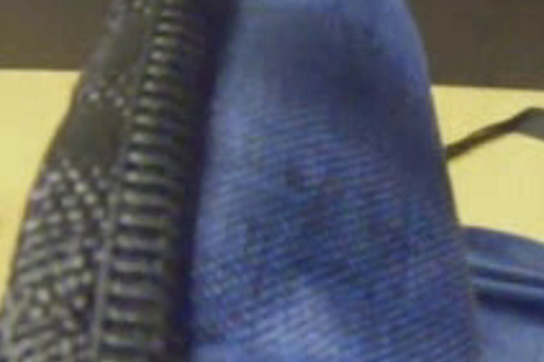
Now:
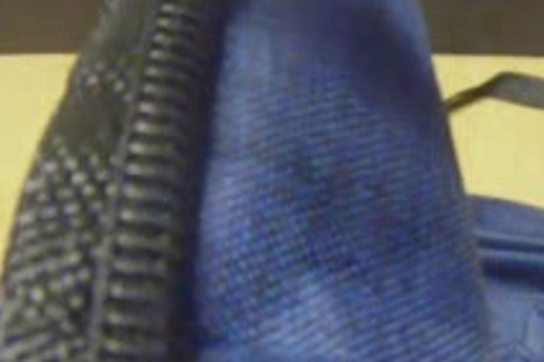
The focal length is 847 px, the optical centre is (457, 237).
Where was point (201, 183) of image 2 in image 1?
on the gripper
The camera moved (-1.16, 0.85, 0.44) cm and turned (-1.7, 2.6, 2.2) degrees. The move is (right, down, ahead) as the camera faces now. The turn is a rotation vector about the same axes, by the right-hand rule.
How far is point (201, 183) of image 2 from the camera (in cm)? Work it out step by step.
Match in image 1: it moves with the camera, so can't triangulate
Estimated depth ≈ 6.5 cm
